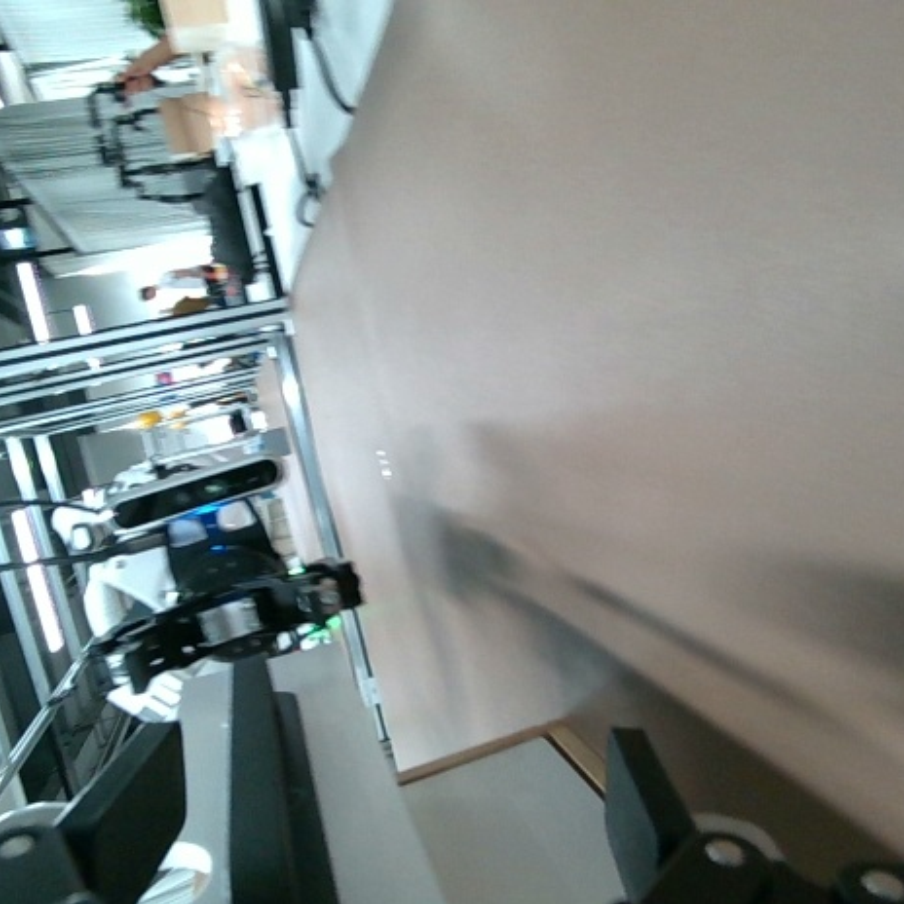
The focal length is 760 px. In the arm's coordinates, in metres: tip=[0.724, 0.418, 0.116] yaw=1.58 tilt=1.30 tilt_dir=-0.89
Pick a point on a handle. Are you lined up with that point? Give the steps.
Handle: at (254, 811)
Where the gripper would land, going straight down: (834, 594)
Gap right in the image ≈ -0.042 m
Gap up in the image ≈ -0.095 m
Image right, in the arm's axes = (cos(yaw), sin(yaw)) = (cos(1.58), sin(1.58)) = (-0.009, 1.000)
Image up, in the arm's axes = (-sin(yaw), cos(yaw)) = (-1.000, -0.009)
Move = gap right * image right + gap up * image up = -0.042 * (-0.009, 1.000) + (-0.095) * (-1.000, -0.009) = (0.095, -0.041) m
Goal = tip + move = (0.724, 0.418) + (0.095, -0.041) = (0.819, 0.377) m
Distance to move = sqrt(0.095^2 + (-0.041)^2) = 0.103 m
Lined up (within 0.02 m)? 0.103 >= 0.02, so no
